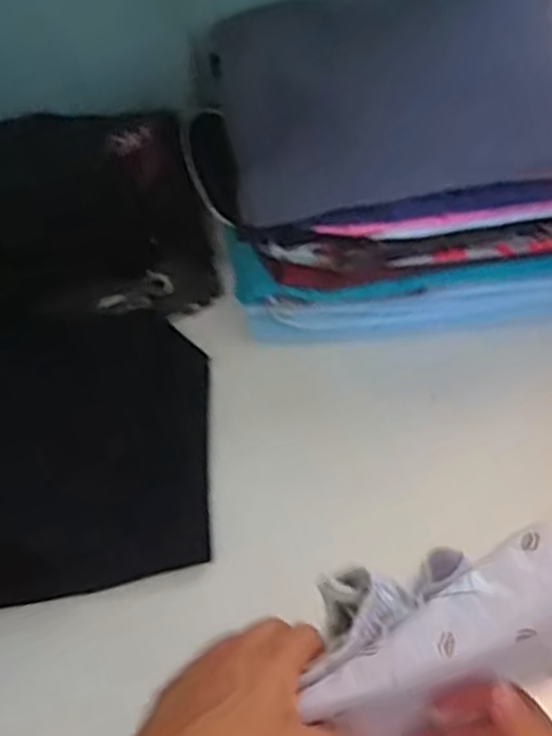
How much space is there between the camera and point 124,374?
0.639 meters

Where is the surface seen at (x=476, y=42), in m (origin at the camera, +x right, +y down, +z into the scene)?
(0.146, -0.232, 0.614)

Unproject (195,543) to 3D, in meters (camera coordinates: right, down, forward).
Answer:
(-0.058, 0.126, 0.574)

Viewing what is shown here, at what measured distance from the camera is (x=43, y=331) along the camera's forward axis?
640 mm

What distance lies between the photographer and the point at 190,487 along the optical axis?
0.599 m

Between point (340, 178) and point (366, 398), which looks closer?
point (340, 178)

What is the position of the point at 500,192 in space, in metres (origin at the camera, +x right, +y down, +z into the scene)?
(0.166, -0.128, 0.608)

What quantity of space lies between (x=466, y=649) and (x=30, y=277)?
1.491 ft

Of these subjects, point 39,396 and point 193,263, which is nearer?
point 39,396

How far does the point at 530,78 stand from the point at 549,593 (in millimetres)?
394

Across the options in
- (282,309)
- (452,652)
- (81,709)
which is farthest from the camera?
(282,309)

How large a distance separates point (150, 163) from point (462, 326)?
0.939 feet

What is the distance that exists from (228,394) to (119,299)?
0.117 metres

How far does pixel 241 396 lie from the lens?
650 millimetres

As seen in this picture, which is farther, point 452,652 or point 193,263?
point 193,263

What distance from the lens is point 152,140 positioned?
69.1 centimetres

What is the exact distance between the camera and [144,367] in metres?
0.645

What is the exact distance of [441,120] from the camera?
61.2 centimetres

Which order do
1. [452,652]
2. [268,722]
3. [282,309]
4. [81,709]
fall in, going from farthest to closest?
[282,309] > [81,709] > [452,652] > [268,722]

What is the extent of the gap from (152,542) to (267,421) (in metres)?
0.141

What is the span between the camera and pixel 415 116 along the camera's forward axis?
613 millimetres

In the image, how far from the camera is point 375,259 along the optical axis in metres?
0.617

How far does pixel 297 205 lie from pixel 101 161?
0.644 ft
